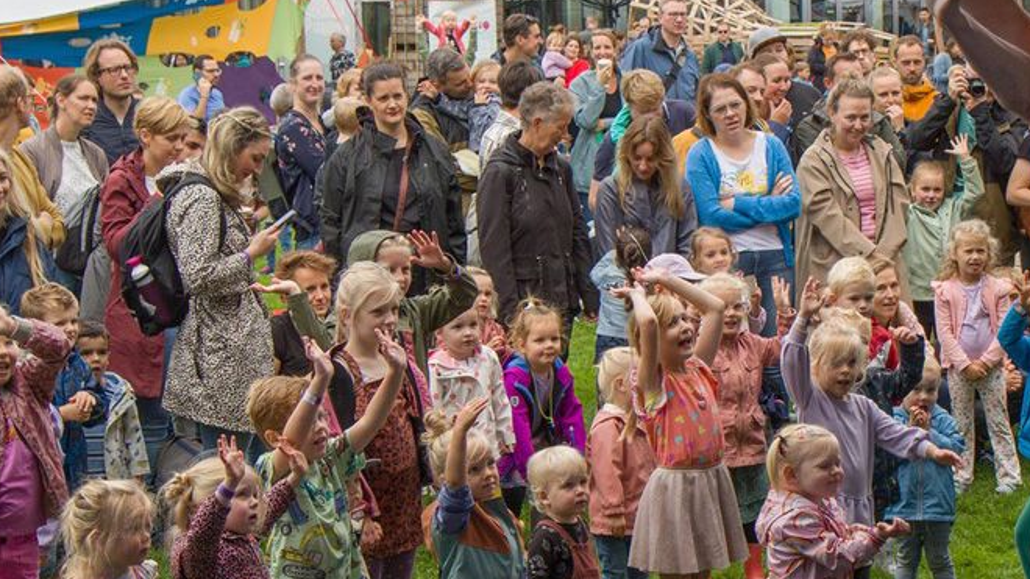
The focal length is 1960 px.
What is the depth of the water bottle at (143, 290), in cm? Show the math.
Edge pixels: (140, 255), (152, 317)
Actual span ≈ 23.4 cm
Span in the image = sqrt((152 - 140)^2 + (317 - 255)^2) = 63 px
Distance from the camera = focal length * actual span / span in the image = 1960 * 23.4 / 63 = 728.0 cm
